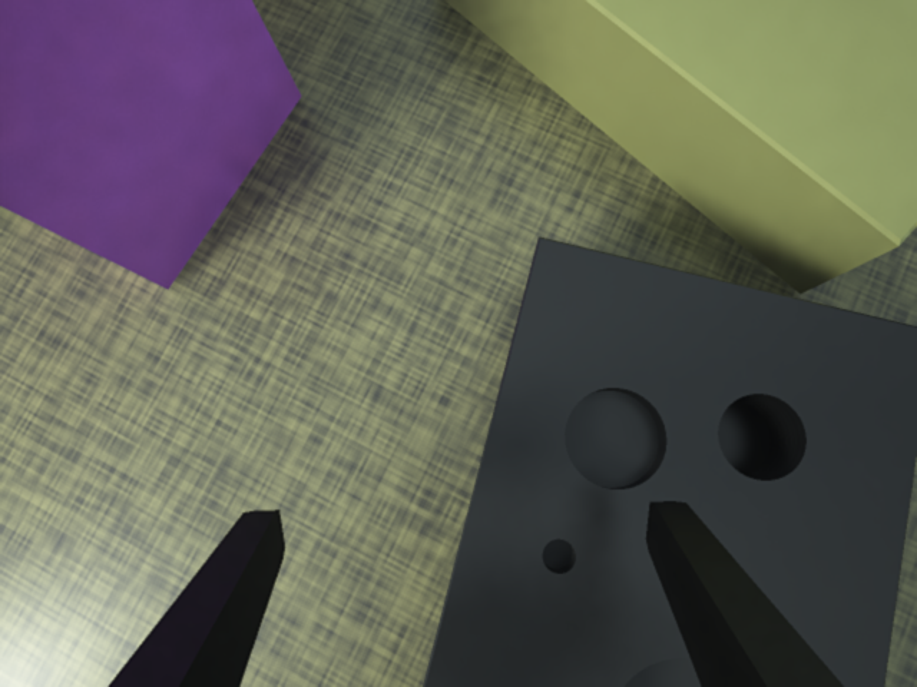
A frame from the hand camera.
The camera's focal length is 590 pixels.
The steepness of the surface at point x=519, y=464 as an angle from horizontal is 0°.
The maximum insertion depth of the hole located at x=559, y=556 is 0.005 meters.
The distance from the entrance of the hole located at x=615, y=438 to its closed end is 0.006 meters.
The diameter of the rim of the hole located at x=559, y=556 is 0.007 meters.
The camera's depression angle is 80°.
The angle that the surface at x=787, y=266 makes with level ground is 90°.
